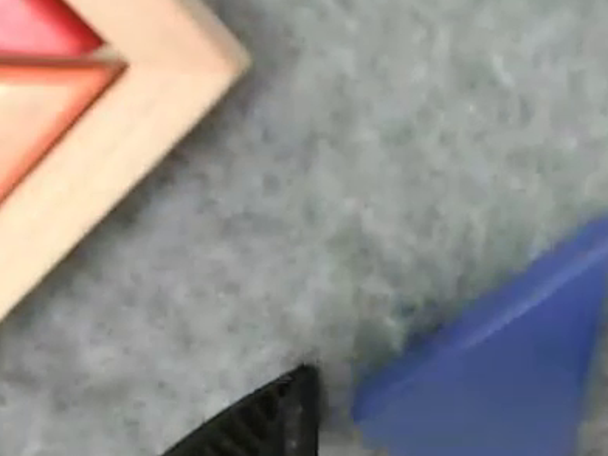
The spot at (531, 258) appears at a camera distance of 0.11 m.
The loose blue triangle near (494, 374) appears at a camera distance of 0.11 m.
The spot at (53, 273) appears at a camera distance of 0.12 m.
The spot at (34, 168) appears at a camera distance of 0.10 m.
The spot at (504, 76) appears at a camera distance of 0.10 m.
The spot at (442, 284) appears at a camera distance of 0.11 m.
